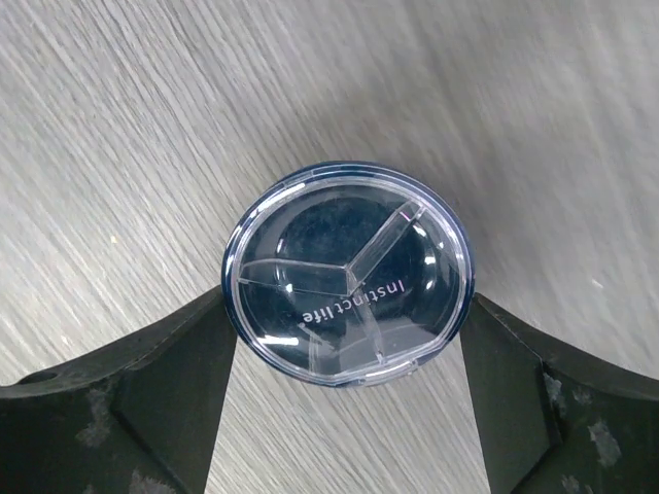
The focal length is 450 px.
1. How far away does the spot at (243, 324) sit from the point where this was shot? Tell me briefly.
Looks like 0.135 meters.
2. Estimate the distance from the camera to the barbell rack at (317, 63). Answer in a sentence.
This image doesn't seem to have a barbell rack in it.
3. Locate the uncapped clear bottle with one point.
This image doesn't seem to have an uncapped clear bottle in it.
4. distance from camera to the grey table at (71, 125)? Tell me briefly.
0.159 meters.
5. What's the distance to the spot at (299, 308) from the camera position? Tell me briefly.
Close to 0.134 meters.
